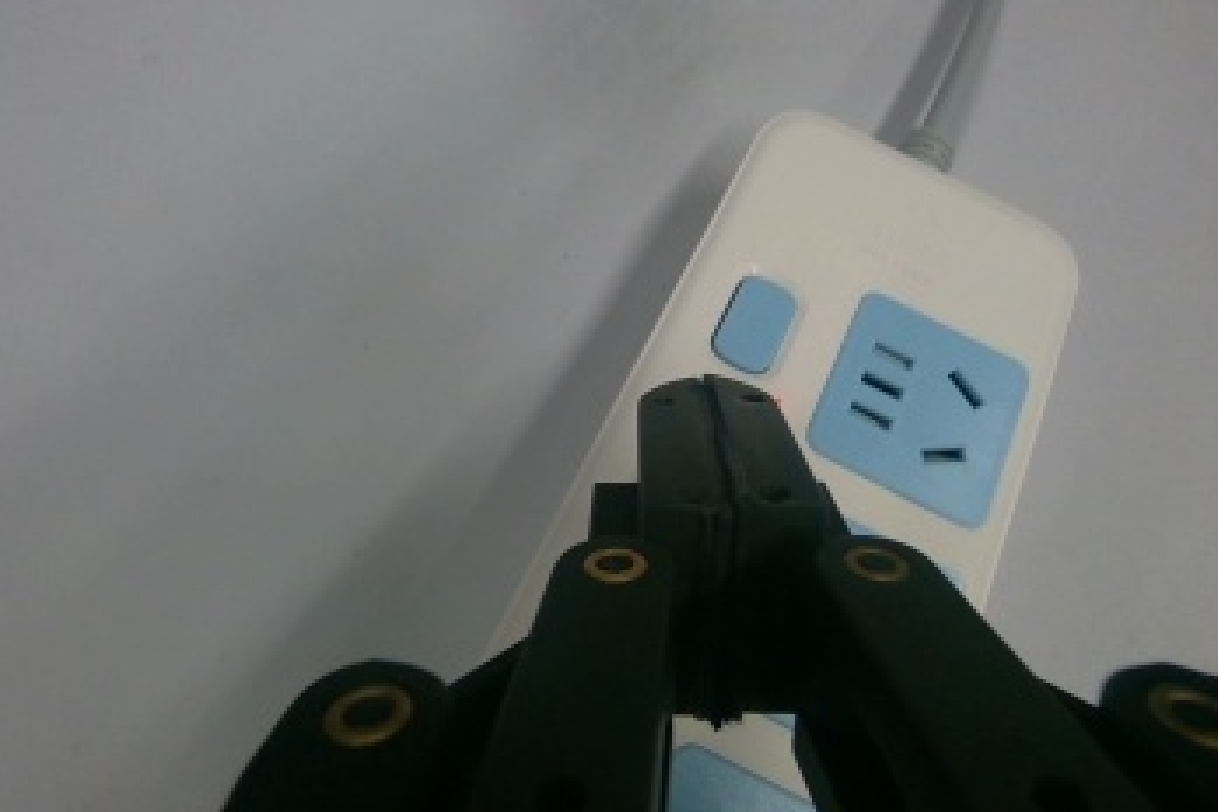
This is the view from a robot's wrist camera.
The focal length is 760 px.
Query: How far off is the power strip near (873, 295) from whoever took this picture? No need to be exact. Tell me briefly.
Result: Approximately 14 cm.
Query: How wide does the blue switch button near (750, 330) measure? No need to be exact. Tell me briefly.
Result: Something like 1 cm.
Query: How far away does the blue switch button near (750, 330) sit from the point where this was shot? No need to be exact. Tell me briefly.
Result: The depth is 14 cm.
